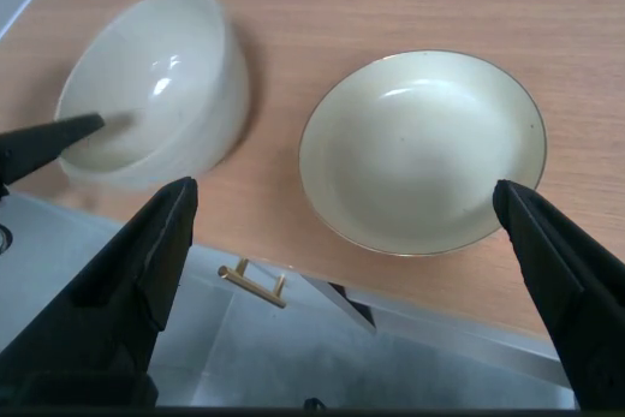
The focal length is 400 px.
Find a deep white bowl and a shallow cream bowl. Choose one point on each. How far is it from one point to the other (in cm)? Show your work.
Deep white bowl: pixel (159, 93), depth ≈ 39.8 cm
Shallow cream bowl: pixel (423, 147), depth ≈ 28.9 cm
Difference across the image ≈ 24.8 cm
Depth difference = 39.8 - 28.9 = 10.9 cm
Total distance = √(difference across the image² + depth difference²) = √(24.8² + 10.9²) = 27.1 cm
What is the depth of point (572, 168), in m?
0.263
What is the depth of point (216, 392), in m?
1.064
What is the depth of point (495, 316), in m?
0.236
